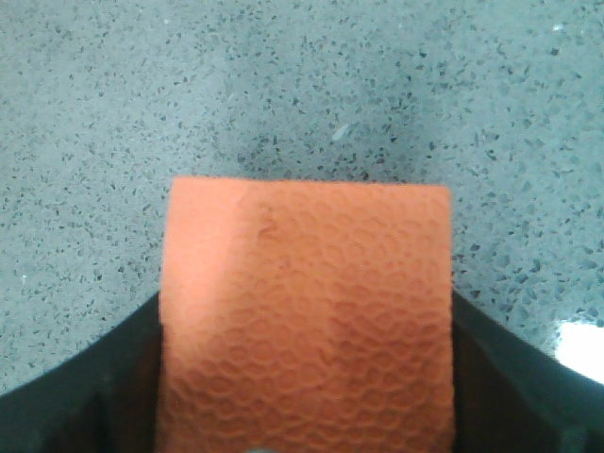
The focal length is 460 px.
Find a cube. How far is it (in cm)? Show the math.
Pixel: (308, 311)
Opposite edges: (159, 314), (451, 314)
Size in pixels = 451 - 159 = 292 px
True size ≈ 5.6 cm
Distance = focal length × true size / size in pixels = 460 × 5.6 / 292 = 8.8 cm
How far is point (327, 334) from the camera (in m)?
0.087
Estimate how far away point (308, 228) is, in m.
0.093
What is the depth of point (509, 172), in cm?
14.7
